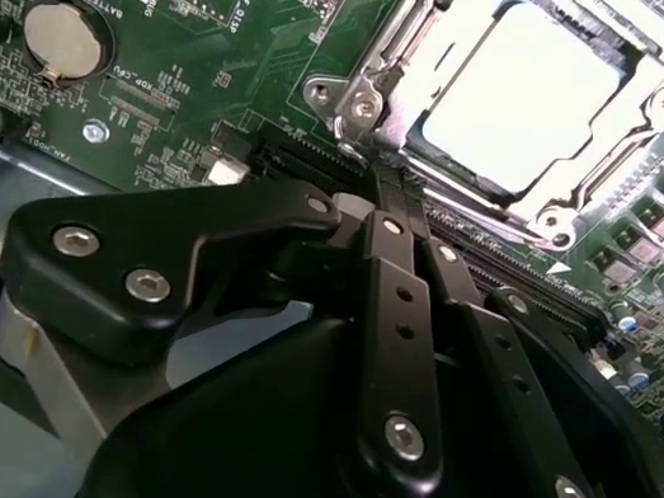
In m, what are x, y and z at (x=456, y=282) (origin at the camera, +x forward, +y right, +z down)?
(0.112, 0.028, 0.007)

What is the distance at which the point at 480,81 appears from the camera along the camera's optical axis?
131 millimetres

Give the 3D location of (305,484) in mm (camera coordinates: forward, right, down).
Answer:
(62, -3, 29)

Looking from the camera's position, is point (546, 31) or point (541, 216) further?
point (541, 216)

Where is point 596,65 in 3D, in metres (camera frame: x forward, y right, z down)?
(0.127, 0.069, -0.048)

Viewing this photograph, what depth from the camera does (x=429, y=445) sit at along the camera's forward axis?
6.5 cm

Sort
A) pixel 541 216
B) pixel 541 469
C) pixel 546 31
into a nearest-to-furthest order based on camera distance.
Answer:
pixel 541 469 → pixel 546 31 → pixel 541 216

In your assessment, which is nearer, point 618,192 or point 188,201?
point 188,201

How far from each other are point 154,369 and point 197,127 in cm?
9.6

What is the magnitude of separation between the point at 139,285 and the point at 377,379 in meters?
0.036

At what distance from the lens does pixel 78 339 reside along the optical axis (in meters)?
0.071

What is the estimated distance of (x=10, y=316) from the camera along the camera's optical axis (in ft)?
0.243

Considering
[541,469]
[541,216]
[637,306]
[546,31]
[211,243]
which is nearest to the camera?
[541,469]

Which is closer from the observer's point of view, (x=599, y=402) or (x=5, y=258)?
(x=5, y=258)

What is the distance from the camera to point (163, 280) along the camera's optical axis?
7.5 cm

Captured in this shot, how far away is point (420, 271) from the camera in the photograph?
0.117m

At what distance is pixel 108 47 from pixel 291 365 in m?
0.109

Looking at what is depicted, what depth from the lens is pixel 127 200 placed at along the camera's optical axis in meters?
0.086

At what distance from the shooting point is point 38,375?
0.239 ft

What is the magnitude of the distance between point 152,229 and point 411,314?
1.80 inches

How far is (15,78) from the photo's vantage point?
0.478ft

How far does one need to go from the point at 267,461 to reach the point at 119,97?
12.3 centimetres

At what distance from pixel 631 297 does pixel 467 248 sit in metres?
0.067
